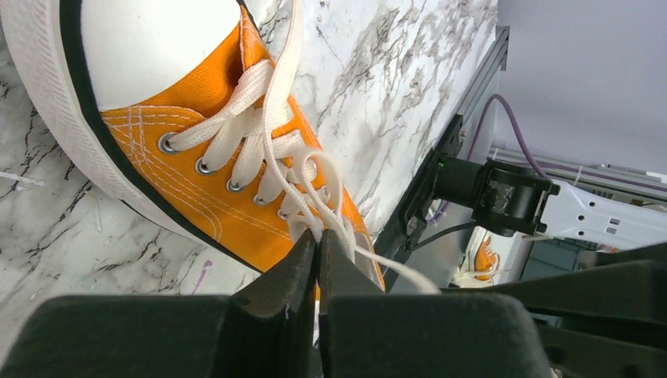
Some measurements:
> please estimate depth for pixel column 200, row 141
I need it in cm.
Roughly 12.4 cm from the viewpoint.
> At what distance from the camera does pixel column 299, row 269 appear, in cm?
About 9.6 cm.
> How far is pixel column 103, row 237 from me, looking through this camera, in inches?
5.9 in or so.
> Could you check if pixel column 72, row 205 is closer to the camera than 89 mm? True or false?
false
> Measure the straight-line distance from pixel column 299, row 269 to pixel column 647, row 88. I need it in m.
Approximately 0.702 m.
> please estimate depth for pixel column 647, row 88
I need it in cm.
I'd estimate 54.1 cm.
